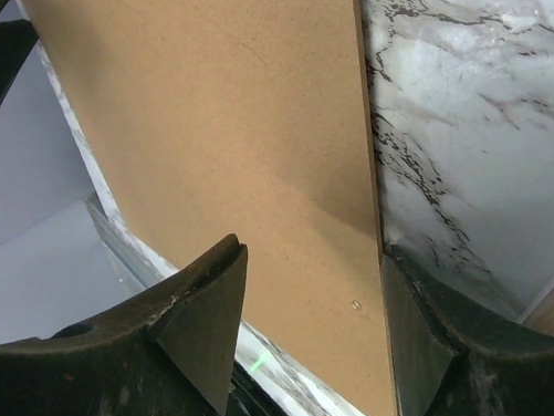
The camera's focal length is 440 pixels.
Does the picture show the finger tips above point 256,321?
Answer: Yes.
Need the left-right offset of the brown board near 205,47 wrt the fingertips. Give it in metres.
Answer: Roughly 0.042 metres left.
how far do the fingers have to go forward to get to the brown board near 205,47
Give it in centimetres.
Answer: Roughly 7.0 centimetres.
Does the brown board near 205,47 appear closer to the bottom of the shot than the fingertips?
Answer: No.
